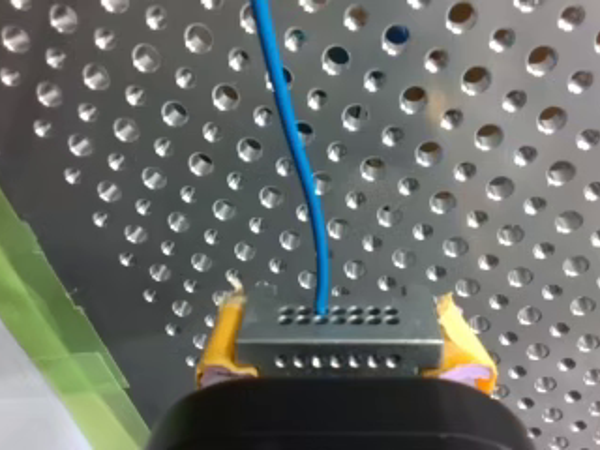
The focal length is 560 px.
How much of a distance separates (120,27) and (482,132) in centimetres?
12.4

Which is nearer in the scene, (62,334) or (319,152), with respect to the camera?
(319,152)

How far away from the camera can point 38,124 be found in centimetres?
21.2

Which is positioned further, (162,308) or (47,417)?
(47,417)

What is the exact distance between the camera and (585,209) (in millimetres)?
196

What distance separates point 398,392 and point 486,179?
133 mm

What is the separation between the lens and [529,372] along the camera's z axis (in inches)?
9.39

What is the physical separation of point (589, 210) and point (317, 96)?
10.4 centimetres

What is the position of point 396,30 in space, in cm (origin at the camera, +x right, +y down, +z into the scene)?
(3.0, -6.1, 17.8)

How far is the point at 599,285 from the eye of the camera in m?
0.211

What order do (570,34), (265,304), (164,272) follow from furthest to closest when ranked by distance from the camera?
1. (164,272)
2. (570,34)
3. (265,304)

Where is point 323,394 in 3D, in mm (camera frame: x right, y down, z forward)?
(3, 24, 80)

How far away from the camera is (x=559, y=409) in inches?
9.84

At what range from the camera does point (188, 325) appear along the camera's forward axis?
0.833 ft

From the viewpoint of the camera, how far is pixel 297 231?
0.219 m

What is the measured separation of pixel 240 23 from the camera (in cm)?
18.1

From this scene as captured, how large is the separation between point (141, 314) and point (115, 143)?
8.2 cm
